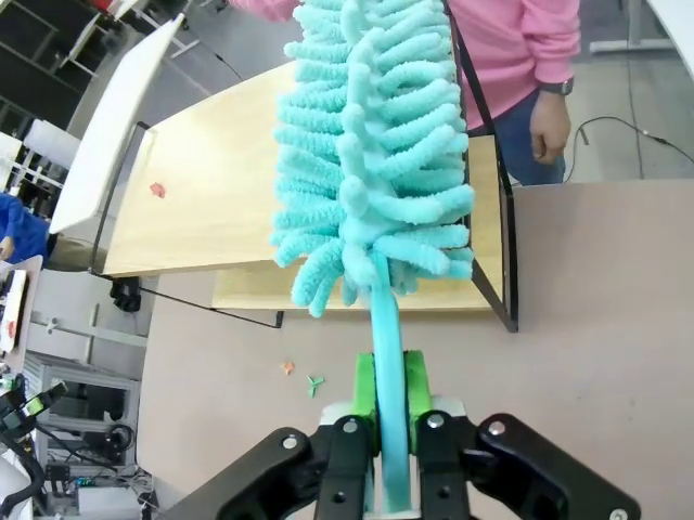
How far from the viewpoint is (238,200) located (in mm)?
304

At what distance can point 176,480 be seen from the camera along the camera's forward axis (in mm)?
687

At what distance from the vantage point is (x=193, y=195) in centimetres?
34.0

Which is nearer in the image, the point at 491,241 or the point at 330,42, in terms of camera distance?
the point at 330,42

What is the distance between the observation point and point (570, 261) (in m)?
0.459

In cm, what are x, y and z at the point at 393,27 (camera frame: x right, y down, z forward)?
(1.9, -8.6, 12.1)

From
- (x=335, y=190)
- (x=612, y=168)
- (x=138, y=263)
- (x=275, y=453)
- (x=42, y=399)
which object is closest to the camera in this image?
(x=275, y=453)

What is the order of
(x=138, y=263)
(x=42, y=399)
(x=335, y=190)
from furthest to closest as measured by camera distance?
1. (x=42, y=399)
2. (x=138, y=263)
3. (x=335, y=190)

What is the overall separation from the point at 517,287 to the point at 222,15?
12.702ft

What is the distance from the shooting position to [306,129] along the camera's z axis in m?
0.126

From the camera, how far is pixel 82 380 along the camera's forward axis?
1.638m

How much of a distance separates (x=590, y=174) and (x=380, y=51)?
1.454 metres

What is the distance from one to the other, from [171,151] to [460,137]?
0.364 meters

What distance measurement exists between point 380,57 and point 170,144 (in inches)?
13.65

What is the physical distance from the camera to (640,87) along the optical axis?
1.169 meters

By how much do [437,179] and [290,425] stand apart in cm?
56.4

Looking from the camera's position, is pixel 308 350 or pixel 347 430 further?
pixel 308 350

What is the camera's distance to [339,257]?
0.125 m

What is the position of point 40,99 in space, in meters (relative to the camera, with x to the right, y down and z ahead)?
(-3.911, -2.250, 3.751)

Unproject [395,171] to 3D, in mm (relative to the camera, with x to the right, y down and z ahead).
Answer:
(17, -29, 114)

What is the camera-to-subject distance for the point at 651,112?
113.0 centimetres

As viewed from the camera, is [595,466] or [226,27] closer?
[595,466]

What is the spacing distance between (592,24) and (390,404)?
205.4 centimetres
